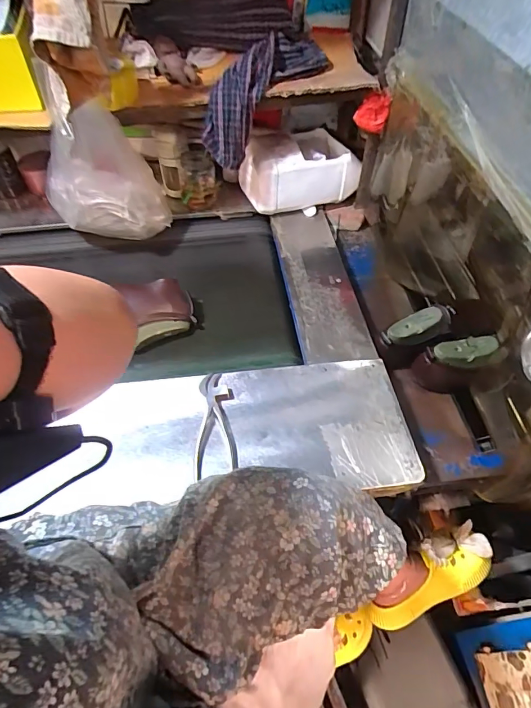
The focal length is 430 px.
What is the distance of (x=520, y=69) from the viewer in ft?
1.65

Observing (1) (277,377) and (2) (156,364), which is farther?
(2) (156,364)

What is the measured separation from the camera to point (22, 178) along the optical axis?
3.399 ft

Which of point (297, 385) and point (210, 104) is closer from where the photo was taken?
point (297, 385)

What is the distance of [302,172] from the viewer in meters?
0.96

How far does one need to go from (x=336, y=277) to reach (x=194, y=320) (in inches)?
12.11

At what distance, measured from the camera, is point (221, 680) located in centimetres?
41.2

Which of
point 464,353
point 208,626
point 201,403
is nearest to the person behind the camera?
point 208,626

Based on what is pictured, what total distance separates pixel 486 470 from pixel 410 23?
2.490 ft

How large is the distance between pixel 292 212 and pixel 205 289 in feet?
0.98

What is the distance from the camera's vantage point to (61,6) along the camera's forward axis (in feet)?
1.80

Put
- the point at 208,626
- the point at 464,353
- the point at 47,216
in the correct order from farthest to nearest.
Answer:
the point at 47,216
the point at 464,353
the point at 208,626

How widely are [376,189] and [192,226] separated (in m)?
0.45

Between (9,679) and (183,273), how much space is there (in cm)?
80.8

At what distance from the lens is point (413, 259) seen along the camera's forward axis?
880mm

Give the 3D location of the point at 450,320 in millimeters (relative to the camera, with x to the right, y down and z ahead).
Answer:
(351, -63, 817)

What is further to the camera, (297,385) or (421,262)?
(421,262)

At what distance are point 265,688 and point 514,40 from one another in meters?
0.79

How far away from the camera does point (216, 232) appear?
1.02 m

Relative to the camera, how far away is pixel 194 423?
0.67m

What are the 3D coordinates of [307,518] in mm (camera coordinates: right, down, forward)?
(46, 176, 463)

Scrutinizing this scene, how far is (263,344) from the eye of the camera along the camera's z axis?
0.80 metres

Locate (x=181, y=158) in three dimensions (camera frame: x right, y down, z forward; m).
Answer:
(-0.183, -0.428, 0.948)
